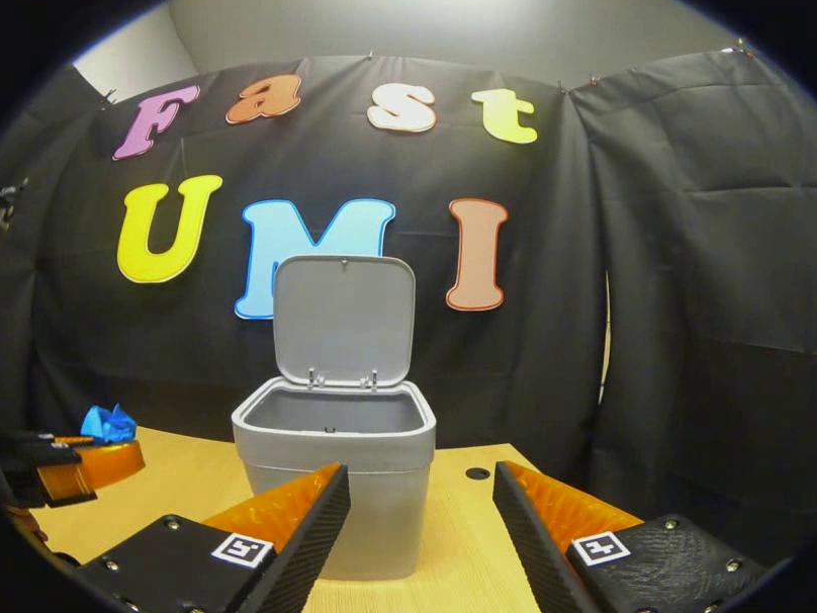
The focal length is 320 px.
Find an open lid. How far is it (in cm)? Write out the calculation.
Pixel: (342, 318)
Edge pixels: (273, 318), (414, 322)
Span in the image = sqrt((414 - 273)**2 + (322 - 318)**2) = 141 px
True span ~ 19.6 cm
Distance = focal length * true span / span in the image = 320 * 19.6 / 141 = 44.5 cm
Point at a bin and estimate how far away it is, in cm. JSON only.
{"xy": [373, 508], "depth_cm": 27.6}
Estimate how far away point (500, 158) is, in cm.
72.5
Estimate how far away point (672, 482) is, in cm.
49.8
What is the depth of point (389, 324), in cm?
43.8
